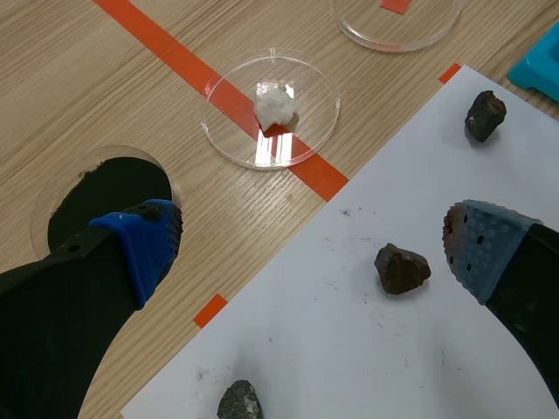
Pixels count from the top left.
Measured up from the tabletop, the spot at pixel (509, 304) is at 3.8 in.
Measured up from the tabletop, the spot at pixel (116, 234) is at 4.4 in.
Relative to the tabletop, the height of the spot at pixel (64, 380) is 4.7 in.
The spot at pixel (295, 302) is 0.0 in above the tabletop.
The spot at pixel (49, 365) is 4.9 in above the tabletop.
